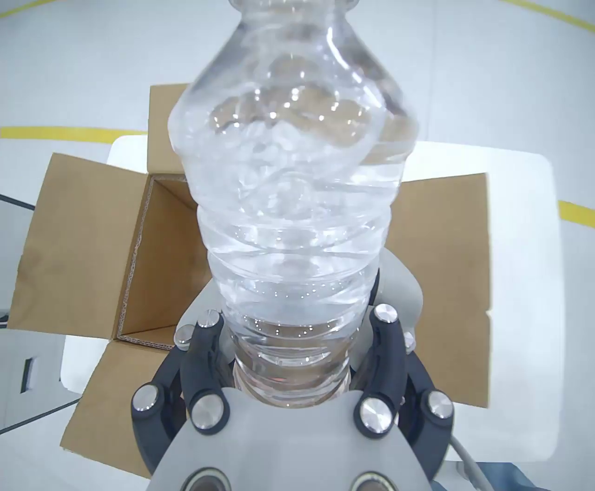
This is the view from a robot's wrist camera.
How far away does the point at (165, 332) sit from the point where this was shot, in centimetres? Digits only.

32.6

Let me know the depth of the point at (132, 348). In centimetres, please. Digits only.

26.7

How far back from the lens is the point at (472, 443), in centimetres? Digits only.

34.8

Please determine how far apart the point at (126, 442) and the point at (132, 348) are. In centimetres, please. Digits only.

9.2

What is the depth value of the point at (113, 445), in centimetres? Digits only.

21.3

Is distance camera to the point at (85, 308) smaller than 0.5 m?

yes

